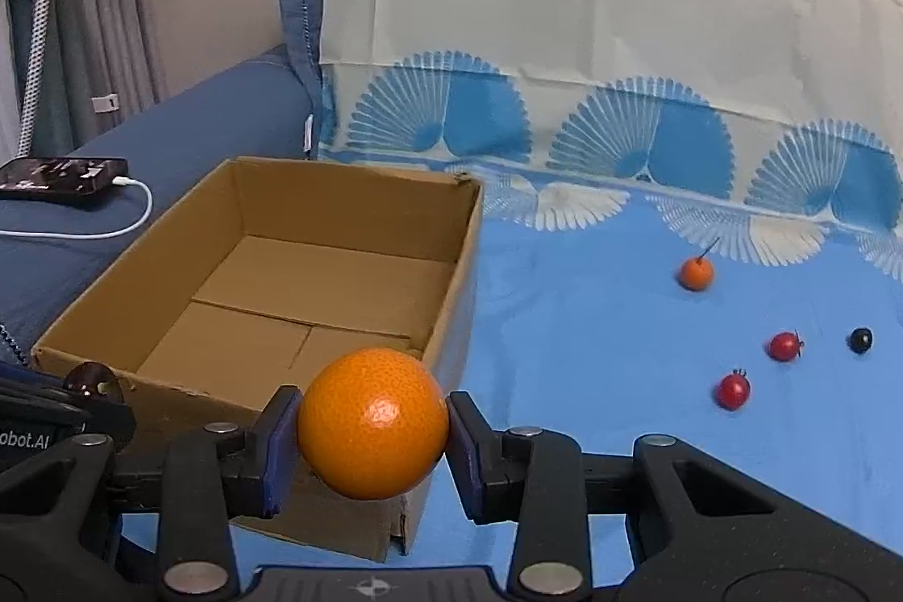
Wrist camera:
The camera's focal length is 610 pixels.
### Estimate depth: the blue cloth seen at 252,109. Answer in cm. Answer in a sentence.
The blue cloth seen at 252,109 appears at a camera distance of 78.4 cm.

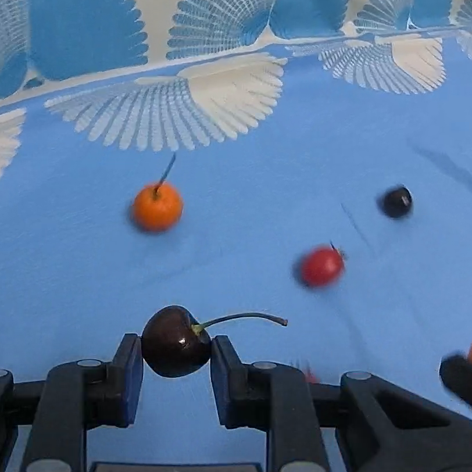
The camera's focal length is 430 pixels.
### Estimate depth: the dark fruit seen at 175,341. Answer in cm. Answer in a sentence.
The dark fruit seen at 175,341 appears at a camera distance of 14.4 cm.

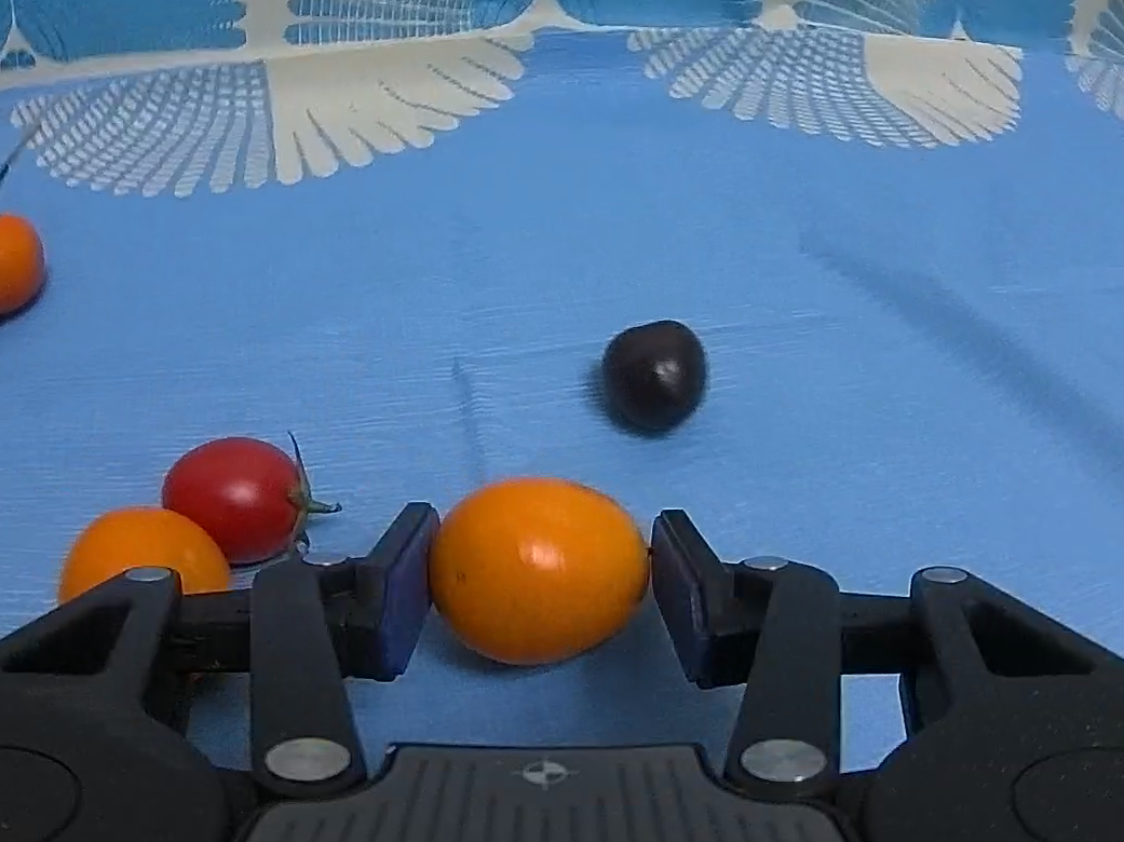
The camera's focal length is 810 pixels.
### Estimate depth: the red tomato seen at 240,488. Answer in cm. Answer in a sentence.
The red tomato seen at 240,488 appears at a camera distance of 16.3 cm.

